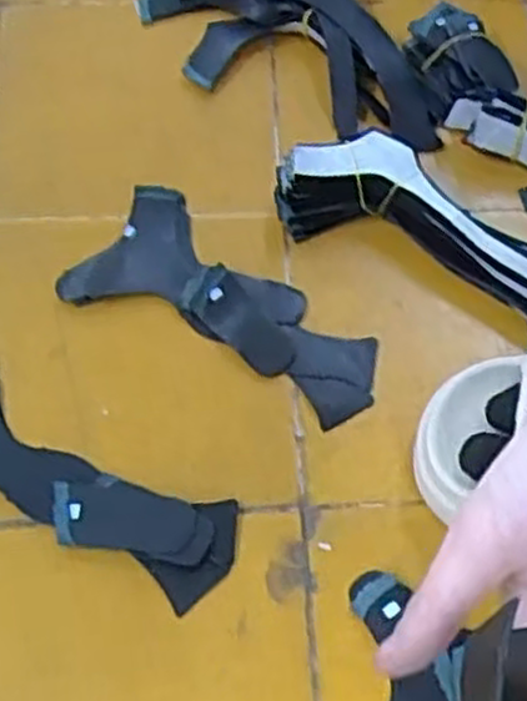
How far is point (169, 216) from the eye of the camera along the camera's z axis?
59.5 centimetres

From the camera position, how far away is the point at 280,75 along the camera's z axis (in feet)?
2.152

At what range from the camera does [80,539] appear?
0.505m

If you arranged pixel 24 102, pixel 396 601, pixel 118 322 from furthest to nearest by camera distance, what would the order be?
pixel 24 102 → pixel 118 322 → pixel 396 601

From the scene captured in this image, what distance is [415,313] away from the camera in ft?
1.904

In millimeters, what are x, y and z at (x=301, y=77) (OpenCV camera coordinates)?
(27, -194, 658)

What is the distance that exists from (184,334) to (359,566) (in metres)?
0.171

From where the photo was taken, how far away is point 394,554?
50.6 centimetres

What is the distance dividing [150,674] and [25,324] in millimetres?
214

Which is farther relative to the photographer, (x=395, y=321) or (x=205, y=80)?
(x=205, y=80)

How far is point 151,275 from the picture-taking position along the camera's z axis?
1.898 feet

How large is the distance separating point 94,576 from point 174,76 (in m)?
0.356

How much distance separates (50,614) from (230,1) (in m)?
0.444

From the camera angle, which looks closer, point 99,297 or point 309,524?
point 309,524

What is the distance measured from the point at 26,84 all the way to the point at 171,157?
119 mm

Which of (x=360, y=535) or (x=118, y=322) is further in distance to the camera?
(x=118, y=322)

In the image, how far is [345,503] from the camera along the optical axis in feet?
1.704

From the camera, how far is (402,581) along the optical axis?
498 mm

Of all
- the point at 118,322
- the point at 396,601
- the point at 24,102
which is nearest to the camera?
the point at 396,601

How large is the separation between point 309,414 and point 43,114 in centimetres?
28.4

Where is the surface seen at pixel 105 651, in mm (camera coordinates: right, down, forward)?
(-79, 151, 485)

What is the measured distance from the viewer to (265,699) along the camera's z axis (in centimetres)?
47.5

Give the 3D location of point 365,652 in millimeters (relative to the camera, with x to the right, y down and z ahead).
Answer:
(52, 155, 485)
